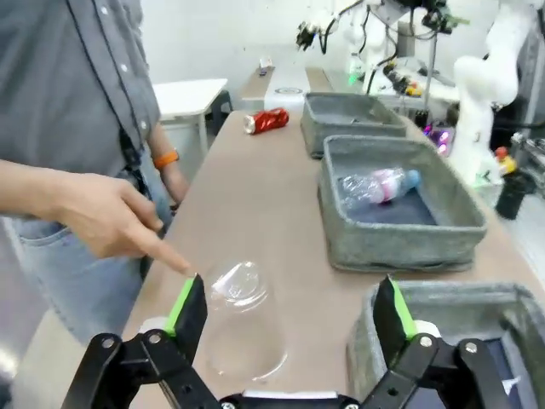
(1) Is the spot at x=44, y=24 out past 20 centimetres from the camera? Write 1 for yes and 0 for no.
Solution: 1
(2) How far is the spot at x=454, y=177 from the spot at x=44, y=24? (Unit: cm) Answer in a sentence.
Solution: The spot at x=454, y=177 and the spot at x=44, y=24 sit about 63.8 centimetres from each other.
(3) Pick the nearer of the spot at x=51, y=191 and the spot at x=390, y=83. Answer in a sentence.
Solution: Of the two, the spot at x=51, y=191 and the spot at x=390, y=83, the one nearest the camera is the spot at x=51, y=191.
